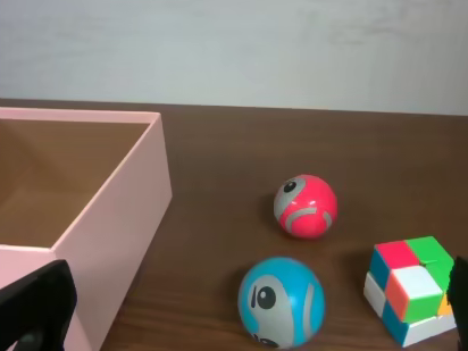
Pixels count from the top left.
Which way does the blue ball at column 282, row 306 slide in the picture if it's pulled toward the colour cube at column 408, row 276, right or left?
right
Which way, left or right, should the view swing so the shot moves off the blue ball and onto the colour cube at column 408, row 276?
right
